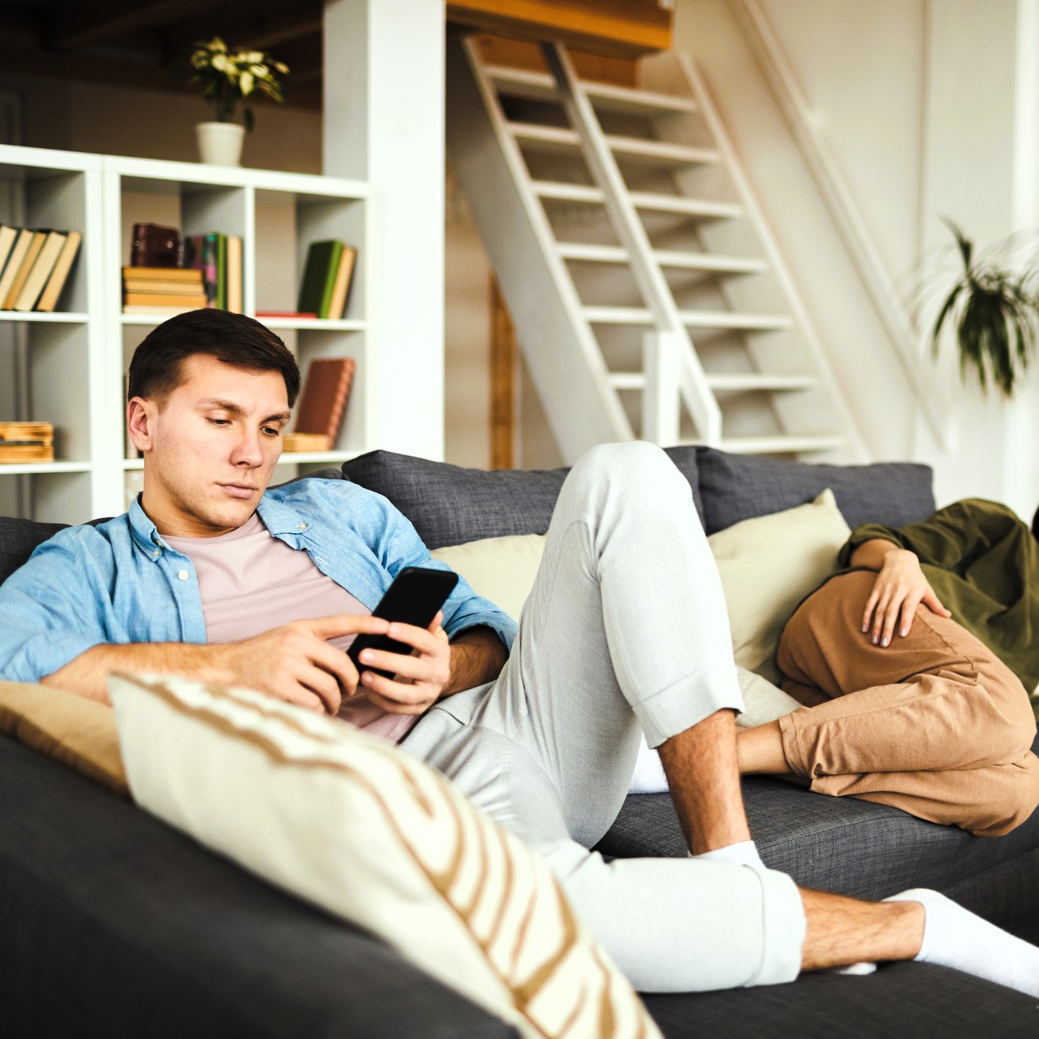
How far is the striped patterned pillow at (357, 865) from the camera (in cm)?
78.9
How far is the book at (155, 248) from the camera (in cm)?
341.8
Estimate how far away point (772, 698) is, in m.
1.936
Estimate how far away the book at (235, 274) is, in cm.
355.9
